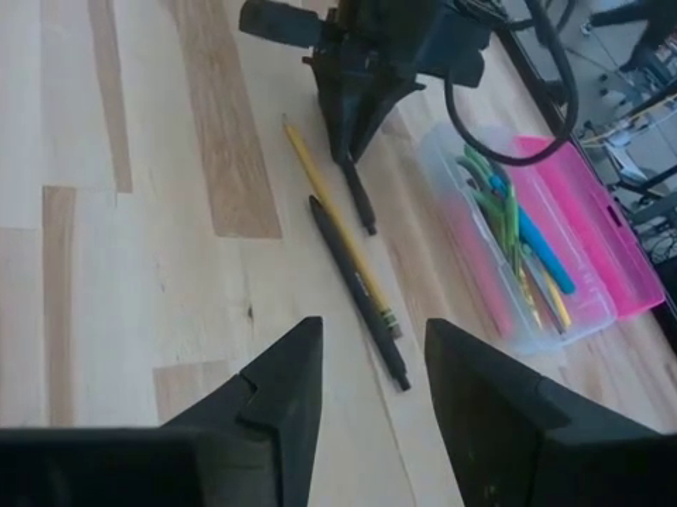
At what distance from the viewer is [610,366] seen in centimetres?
44.8

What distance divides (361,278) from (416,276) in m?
0.059

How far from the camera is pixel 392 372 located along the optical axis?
0.294m

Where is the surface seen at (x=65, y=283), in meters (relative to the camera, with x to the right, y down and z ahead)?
(-0.129, 0.014, 0.214)

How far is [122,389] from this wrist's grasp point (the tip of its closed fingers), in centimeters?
15.1

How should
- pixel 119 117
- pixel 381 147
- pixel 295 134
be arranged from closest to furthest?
1. pixel 119 117
2. pixel 295 134
3. pixel 381 147

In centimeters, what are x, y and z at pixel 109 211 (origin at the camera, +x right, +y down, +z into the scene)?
(-12.2, -2.2, 24.2)

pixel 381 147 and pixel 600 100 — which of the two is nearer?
pixel 381 147

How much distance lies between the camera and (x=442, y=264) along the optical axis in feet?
1.245

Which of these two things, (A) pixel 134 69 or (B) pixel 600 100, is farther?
(B) pixel 600 100

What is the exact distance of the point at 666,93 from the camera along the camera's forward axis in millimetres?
3246

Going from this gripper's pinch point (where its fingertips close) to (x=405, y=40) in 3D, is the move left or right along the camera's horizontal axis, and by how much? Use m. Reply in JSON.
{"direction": "right", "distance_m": 0.034}

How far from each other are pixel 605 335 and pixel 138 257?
0.453 meters

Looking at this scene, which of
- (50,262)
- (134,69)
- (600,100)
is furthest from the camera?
(600,100)

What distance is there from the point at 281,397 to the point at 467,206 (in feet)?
1.111

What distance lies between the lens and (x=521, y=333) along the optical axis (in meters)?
0.357

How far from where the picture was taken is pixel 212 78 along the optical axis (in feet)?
1.097

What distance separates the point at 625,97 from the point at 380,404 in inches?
166.92

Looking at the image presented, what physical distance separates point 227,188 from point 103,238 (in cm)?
8.5

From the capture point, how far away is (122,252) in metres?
0.236

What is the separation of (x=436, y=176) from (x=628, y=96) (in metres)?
4.058

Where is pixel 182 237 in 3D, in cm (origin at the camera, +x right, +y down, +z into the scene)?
(-8.9, -0.9, 26.0)

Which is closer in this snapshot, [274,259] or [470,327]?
[274,259]

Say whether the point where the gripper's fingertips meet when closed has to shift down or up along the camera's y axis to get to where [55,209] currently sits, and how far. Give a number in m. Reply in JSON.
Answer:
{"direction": "up", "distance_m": 0.042}

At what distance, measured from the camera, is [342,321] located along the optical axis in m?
0.293

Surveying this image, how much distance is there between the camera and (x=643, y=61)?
3546mm

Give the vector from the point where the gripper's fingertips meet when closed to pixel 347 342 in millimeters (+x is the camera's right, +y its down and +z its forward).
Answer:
(-3, 37, 179)
